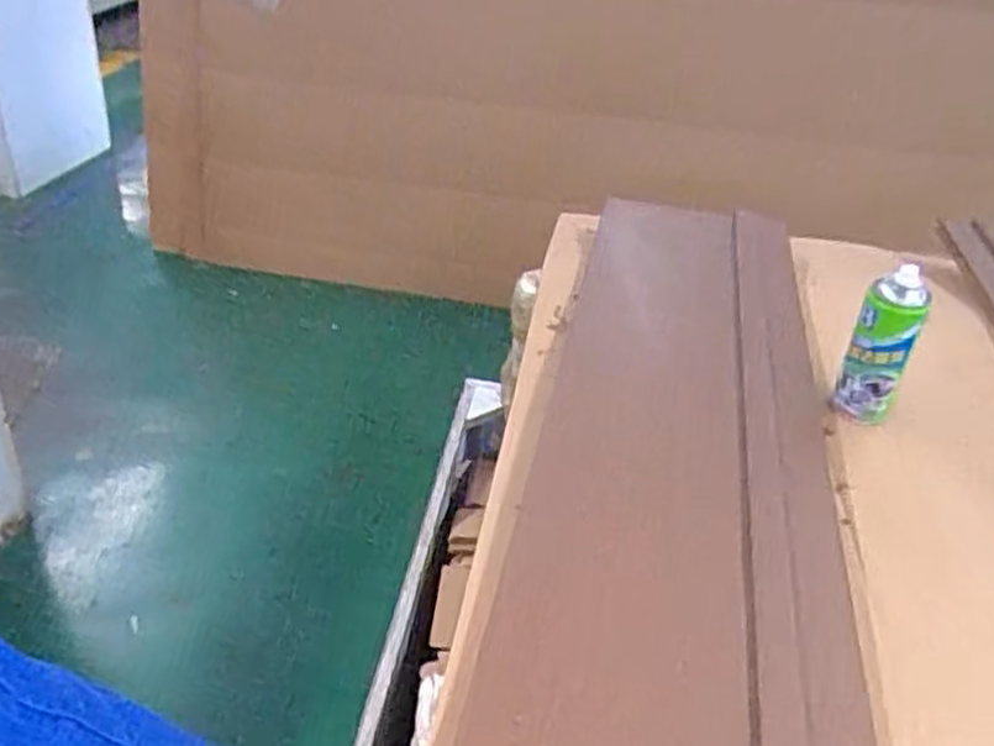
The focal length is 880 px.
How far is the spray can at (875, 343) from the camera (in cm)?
99.1
